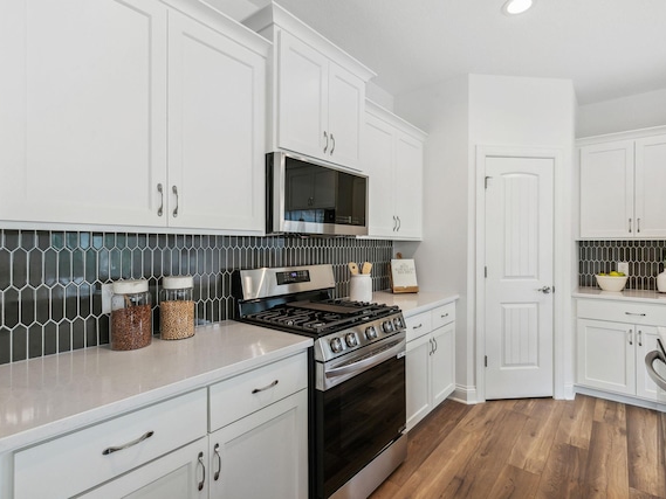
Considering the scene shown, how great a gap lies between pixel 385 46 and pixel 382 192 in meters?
1.04

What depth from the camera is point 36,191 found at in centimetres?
113

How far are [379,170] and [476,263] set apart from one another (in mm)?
1155

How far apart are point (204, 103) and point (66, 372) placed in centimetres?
112

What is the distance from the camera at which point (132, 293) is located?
1455mm

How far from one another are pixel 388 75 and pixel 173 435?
2.99 m

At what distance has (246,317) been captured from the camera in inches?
75.6

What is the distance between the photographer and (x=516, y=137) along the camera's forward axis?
3028 mm

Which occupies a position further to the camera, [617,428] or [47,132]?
[617,428]

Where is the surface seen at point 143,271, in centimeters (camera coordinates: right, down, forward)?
(-83, 10, 163)

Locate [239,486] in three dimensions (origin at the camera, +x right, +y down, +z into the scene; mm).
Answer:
(-329, 839, 1302)

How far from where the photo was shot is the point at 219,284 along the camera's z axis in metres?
1.92

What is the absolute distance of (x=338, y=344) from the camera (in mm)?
1649

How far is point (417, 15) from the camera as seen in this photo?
2.27 m

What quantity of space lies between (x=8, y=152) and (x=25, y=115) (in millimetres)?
122

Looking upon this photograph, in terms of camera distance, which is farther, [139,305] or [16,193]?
[139,305]

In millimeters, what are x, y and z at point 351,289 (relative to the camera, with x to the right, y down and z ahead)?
(134, 279, 2557)

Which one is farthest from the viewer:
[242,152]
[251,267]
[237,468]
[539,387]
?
[539,387]

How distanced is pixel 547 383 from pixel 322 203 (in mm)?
2527

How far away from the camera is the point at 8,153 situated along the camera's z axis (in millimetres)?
1076

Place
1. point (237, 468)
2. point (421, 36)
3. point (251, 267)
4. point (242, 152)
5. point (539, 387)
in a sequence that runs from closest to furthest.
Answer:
point (237, 468) → point (242, 152) → point (251, 267) → point (421, 36) → point (539, 387)

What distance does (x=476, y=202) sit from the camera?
3.03 metres
